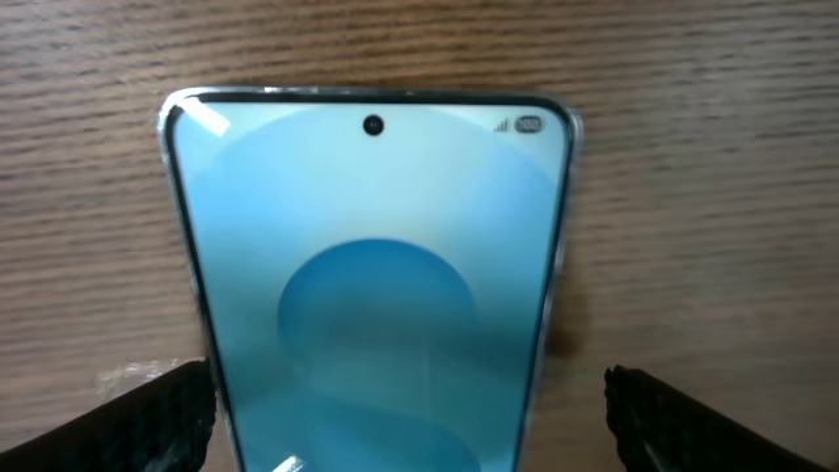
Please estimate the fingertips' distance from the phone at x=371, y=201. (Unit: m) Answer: Approx. 0.044 m
